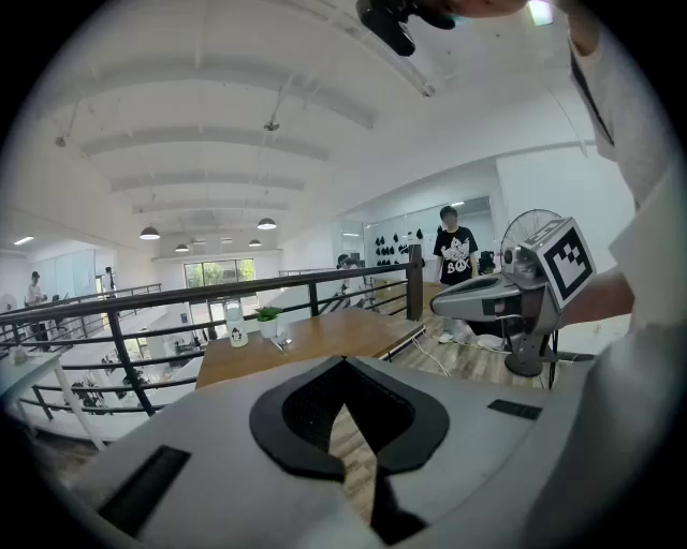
1. In three-dimensional space, how far apart are pixel <217, 296> and pixel <488, 240>?
A: 779 cm
B: 1200 cm
C: 1850 cm
D: 505 cm
D
2. How far apart, point to point, are pixel <203, 231> and pixel <425, 235>?
A: 1608 cm
B: 763 cm
C: 3387 cm
B
3. Determine whether pixel <459, 351> is positioned at a distance of less than 70 cm from the camera.
A: No
B: Yes
A
